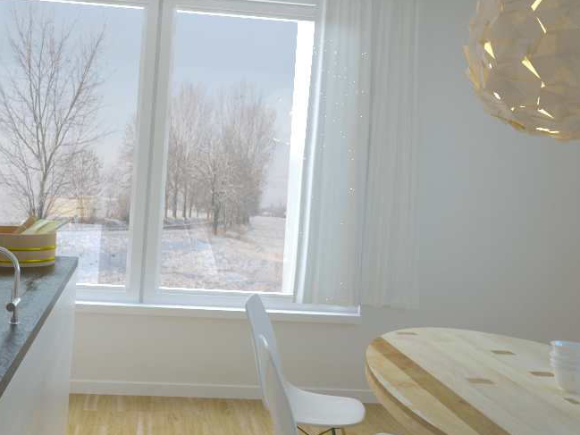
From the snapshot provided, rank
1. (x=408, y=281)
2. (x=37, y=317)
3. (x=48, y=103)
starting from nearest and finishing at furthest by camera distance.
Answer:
(x=37, y=317), (x=48, y=103), (x=408, y=281)

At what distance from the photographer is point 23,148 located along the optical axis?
4.70 meters

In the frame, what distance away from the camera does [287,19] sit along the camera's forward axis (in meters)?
4.93

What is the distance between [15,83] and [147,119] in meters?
0.83

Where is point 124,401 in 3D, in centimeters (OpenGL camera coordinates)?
(-98, -108, -471)

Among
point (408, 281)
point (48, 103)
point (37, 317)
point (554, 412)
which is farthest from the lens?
point (408, 281)

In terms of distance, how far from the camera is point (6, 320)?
226 cm

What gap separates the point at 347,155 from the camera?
4.89 m

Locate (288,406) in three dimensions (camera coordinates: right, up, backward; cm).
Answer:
(-1, -55, -238)

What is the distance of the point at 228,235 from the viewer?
4.98 m

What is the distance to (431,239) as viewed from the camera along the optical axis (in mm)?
5129

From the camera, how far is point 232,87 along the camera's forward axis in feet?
16.1

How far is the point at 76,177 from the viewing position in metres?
4.77

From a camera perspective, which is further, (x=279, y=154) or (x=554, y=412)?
(x=279, y=154)

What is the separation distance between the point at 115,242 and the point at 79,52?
47.1 inches

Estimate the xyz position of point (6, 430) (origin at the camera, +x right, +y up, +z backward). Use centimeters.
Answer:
(-65, -49, -182)

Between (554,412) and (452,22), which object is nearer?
(554,412)

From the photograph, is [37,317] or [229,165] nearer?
[37,317]

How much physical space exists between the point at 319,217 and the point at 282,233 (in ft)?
0.89

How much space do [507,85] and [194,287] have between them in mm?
2831

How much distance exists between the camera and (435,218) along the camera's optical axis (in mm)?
5121

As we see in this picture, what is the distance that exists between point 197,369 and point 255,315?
5.58ft

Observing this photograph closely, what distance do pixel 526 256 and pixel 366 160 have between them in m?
1.25
